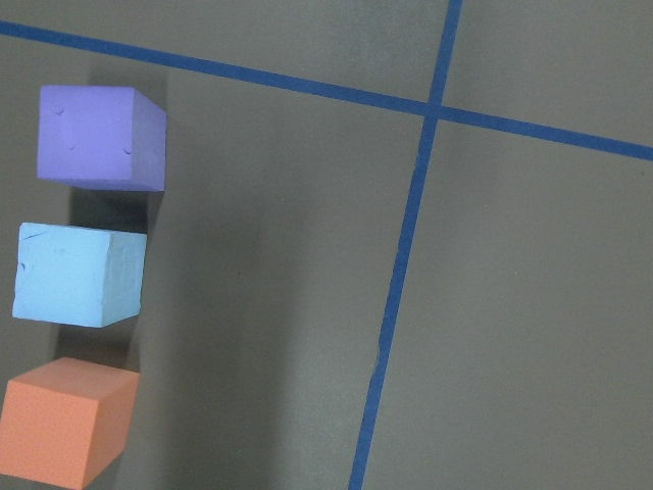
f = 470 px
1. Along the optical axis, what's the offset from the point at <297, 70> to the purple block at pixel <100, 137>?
-5.8 cm.
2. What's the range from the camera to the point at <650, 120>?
35.3 cm.
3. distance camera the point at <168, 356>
36.0 cm.
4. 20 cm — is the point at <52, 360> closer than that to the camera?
No.
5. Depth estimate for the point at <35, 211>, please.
36.2 cm.
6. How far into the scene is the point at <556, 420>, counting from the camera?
35.4 cm.
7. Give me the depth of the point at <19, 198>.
36.3 cm.
